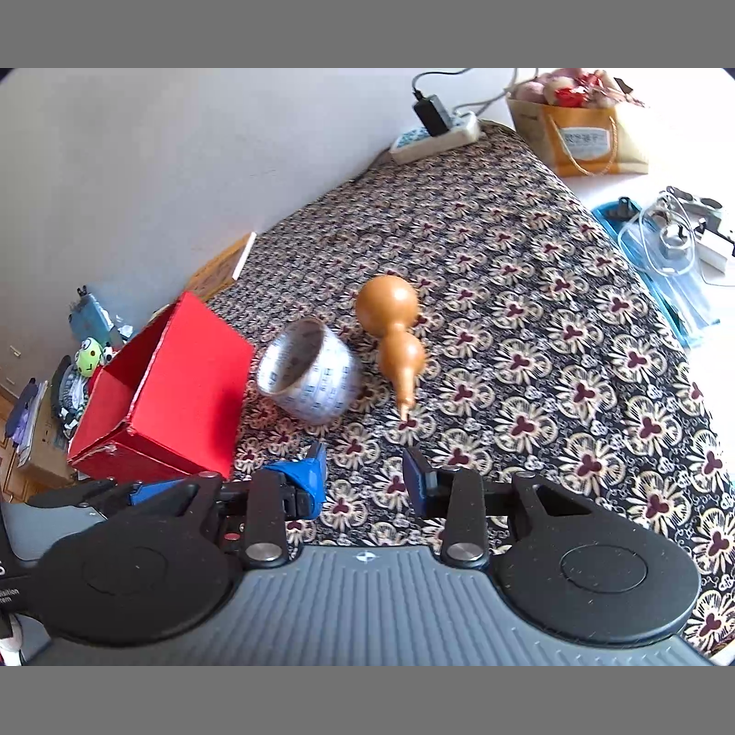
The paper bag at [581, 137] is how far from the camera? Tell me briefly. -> Looks like 36.9 cm.
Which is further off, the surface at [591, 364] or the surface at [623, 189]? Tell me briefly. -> The surface at [623, 189] is deeper.
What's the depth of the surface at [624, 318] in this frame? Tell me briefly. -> 20.0 cm.
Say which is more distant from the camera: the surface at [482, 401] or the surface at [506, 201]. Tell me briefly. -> The surface at [506, 201], I'd say.
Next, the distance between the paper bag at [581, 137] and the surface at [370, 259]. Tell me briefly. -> About 40.8 cm, straight-line.
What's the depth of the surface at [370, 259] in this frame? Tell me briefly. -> 41.6 cm.
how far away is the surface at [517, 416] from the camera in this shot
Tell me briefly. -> Roughly 21.5 cm.
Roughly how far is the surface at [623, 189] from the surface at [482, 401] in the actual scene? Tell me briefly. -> 50.3 cm
